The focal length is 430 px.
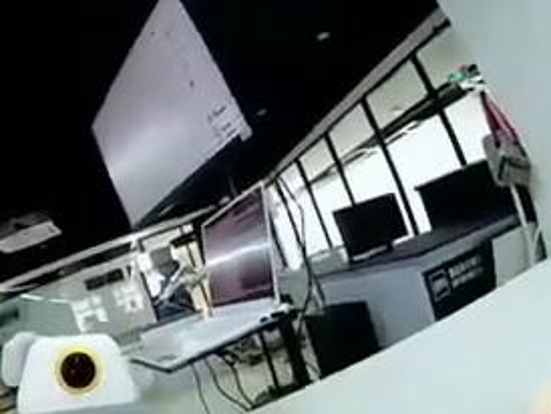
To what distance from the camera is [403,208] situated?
4282mm

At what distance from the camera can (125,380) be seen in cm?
23.0

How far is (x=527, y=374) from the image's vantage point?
419mm

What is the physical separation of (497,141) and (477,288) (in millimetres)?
894

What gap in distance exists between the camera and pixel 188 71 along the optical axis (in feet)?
2.520

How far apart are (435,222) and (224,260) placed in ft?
9.885

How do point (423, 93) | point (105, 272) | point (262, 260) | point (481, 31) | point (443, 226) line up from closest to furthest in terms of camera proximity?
point (262, 260)
point (481, 31)
point (443, 226)
point (423, 93)
point (105, 272)

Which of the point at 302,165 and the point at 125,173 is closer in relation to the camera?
the point at 125,173

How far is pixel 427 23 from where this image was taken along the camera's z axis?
124.19 inches

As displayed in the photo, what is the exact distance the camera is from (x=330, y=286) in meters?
2.887

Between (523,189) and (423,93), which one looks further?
(423,93)

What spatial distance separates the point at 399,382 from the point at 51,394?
492 millimetres

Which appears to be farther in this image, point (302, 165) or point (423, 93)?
point (302, 165)

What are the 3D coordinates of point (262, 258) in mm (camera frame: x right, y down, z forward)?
(-25, 99, 817)

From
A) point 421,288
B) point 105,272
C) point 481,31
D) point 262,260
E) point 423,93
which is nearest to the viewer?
point 262,260

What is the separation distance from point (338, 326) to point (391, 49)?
2.551 metres

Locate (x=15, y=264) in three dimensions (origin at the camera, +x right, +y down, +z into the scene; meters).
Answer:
(-2.876, 0.543, 4.051)

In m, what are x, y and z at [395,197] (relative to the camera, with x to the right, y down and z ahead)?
(0.883, -0.097, 3.052)

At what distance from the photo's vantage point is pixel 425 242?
8.571 feet

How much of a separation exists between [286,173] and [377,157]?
1681 millimetres

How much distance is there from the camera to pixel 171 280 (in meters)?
4.455

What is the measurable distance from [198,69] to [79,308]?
4.094 meters

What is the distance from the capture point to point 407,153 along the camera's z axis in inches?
160.65
